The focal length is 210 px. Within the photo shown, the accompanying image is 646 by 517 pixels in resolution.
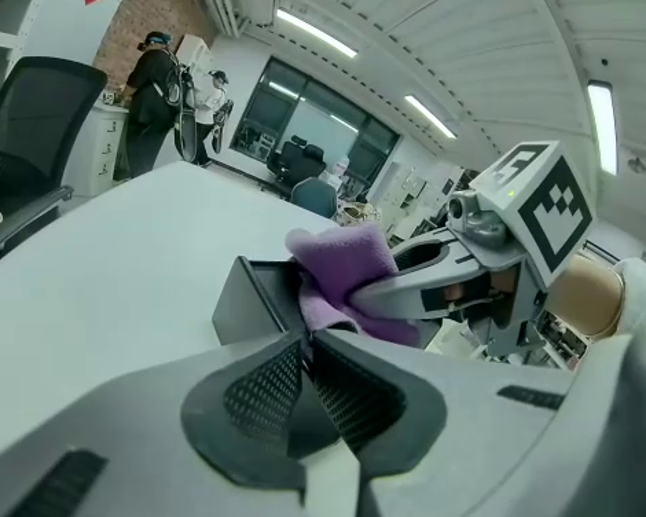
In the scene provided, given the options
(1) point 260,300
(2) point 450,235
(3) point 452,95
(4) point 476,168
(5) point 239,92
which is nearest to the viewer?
(1) point 260,300

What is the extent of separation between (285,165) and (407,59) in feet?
8.333

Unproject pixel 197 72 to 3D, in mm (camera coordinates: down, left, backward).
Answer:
(-2771, 1877, -2056)

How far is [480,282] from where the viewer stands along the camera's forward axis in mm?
128

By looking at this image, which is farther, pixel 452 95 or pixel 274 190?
pixel 274 190

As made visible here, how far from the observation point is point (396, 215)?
5.014m

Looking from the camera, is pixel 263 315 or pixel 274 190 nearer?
pixel 263 315

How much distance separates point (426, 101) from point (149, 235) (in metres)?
4.172

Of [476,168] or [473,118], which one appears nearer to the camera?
[473,118]

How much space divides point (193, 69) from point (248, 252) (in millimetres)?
3533

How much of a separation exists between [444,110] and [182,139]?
3815 millimetres

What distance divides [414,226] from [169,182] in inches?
226.49

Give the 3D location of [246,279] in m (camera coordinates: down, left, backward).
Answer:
(0.017, 0.057, -0.150)

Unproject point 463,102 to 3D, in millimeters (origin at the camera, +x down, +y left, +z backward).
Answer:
(-2245, -2184, -2297)

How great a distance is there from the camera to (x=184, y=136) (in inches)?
53.08

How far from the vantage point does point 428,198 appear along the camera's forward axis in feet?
16.521

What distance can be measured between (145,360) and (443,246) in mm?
265

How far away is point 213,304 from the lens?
8.62 inches

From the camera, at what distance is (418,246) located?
7.46 inches

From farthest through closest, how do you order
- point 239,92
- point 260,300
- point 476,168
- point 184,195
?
point 476,168
point 239,92
point 184,195
point 260,300

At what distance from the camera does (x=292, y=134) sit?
384.4 centimetres

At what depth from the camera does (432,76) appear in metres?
2.094

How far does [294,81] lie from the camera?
3.288 m
